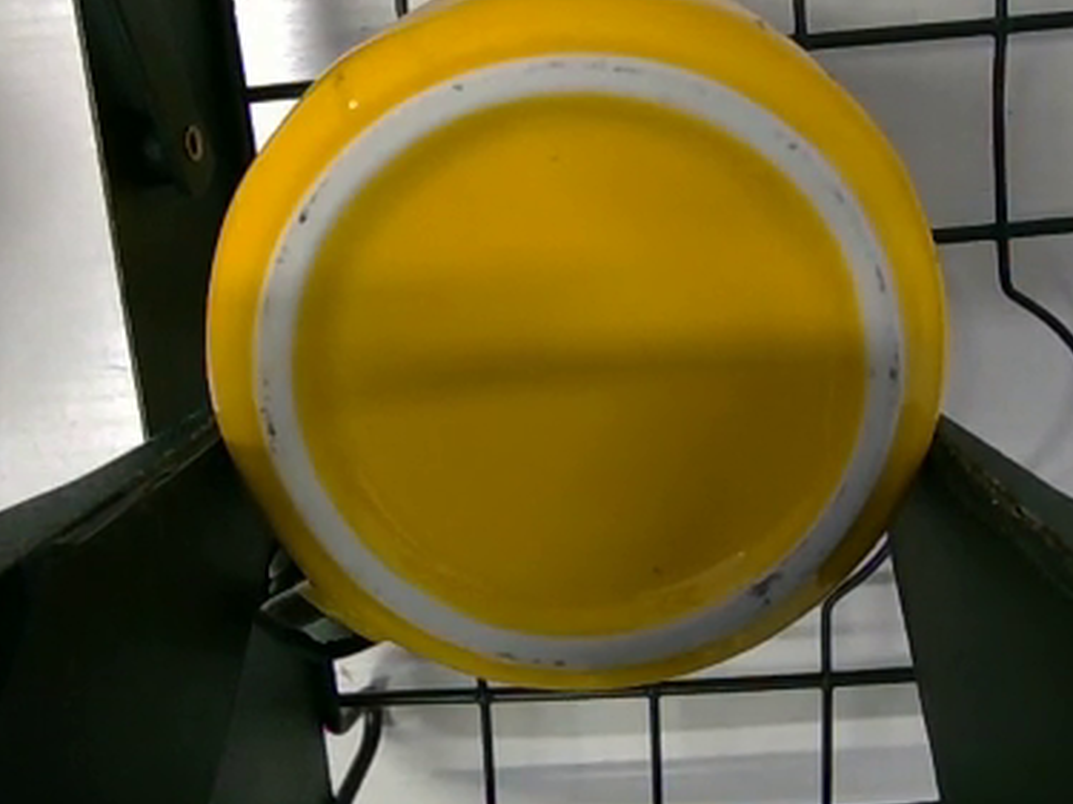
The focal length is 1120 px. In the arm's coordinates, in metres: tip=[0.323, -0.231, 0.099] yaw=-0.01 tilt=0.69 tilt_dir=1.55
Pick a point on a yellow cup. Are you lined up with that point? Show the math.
Yellow cup: at (582, 313)
Where the gripper would land, going straight down: (586, 426)
Gap right in the picture ≈ 0.000 m
Gap up in the picture ≈ 0.021 m
Picture right, in the arm's axes = (cos(yaw), sin(yaw)) = (cos(-0.01), sin(-0.01)) = (1.000, -0.010)
Picture up, in the arm's axes = (-sin(yaw), cos(yaw)) = (0.010, 1.000)
Move = gap right · picture right + gap up · picture up = 0.000 · (1.000, -0.010) + 0.021 · (0.010, 1.000) = (0.000, 0.021) m
Target = tip + move = (0.323, -0.231) + (0.000, 0.021) = (0.323, -0.210) m
Distance to move = √(0.000² + 0.021²) = 0.021 m
Lined up (within 0.02 m)? 0.021 ≥ 0.02, so no
